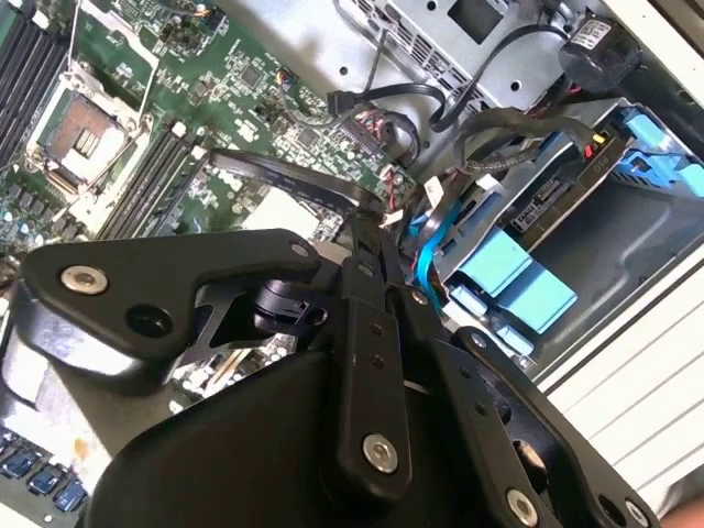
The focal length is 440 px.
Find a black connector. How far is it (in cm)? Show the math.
Location: (341, 101)
Opposite edges: (327, 103), (356, 103)
Size in the image = 356 - 327 = 29 px
Real size: about 2.0 cm
Depth = focal length * real size / size in the image = 440 * 2.0 / 29 = 30.3 cm
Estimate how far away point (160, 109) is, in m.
0.324
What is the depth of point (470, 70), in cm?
23.1
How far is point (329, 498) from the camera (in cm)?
6.1
